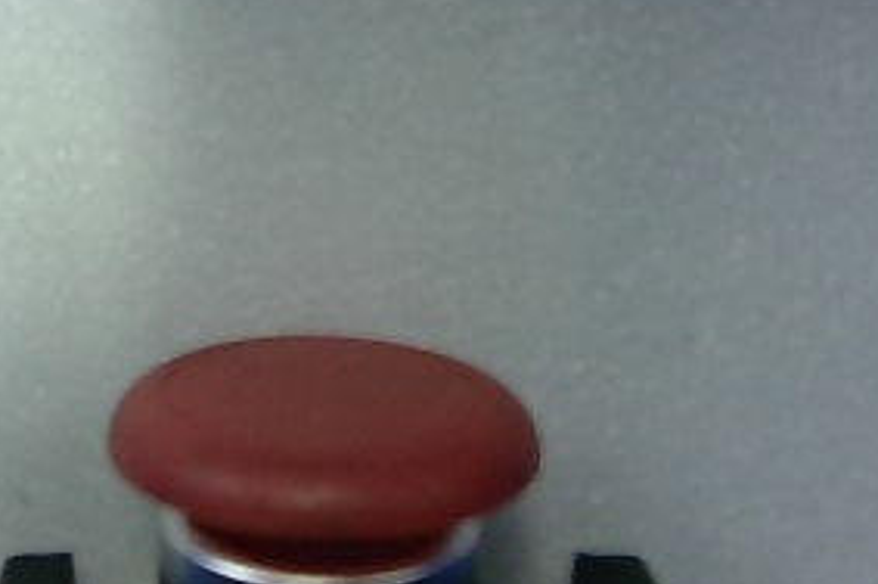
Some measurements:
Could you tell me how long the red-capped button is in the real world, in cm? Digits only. 4.2
